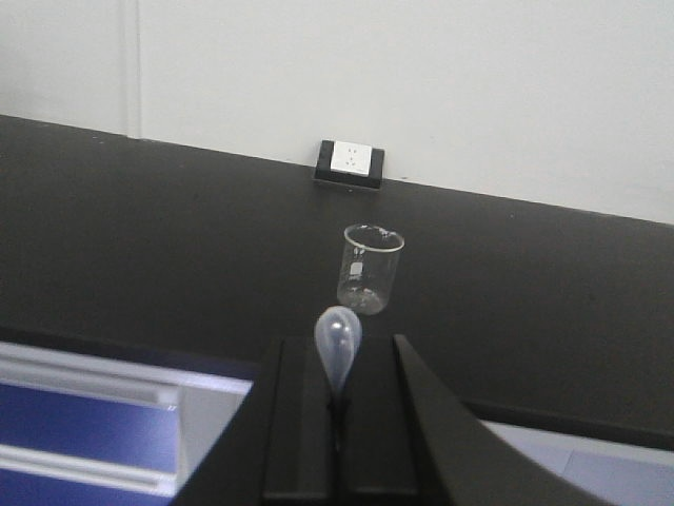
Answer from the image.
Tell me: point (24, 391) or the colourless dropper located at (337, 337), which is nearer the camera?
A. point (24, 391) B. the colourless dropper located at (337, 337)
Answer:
B. the colourless dropper located at (337, 337)
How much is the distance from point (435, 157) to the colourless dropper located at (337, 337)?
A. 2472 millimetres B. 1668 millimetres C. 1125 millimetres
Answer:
C. 1125 millimetres
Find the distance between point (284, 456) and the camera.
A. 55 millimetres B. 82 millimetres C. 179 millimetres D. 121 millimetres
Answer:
B. 82 millimetres
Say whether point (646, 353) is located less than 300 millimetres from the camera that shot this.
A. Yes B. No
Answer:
B. No
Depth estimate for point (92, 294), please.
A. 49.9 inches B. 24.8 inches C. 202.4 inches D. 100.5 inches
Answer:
B. 24.8 inches
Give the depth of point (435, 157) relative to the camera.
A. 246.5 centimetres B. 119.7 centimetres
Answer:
B. 119.7 centimetres
